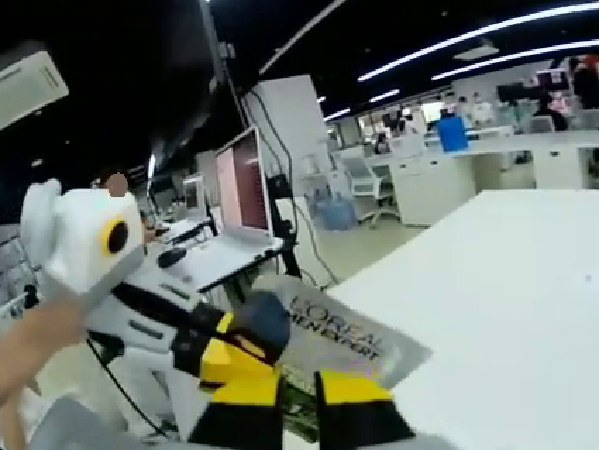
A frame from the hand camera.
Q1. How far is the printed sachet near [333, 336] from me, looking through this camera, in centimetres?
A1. 16.3 centimetres

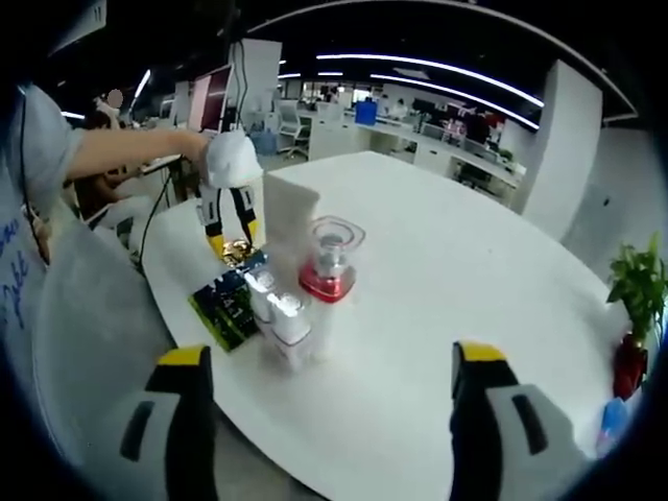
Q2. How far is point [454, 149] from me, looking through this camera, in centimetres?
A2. 227.7 centimetres

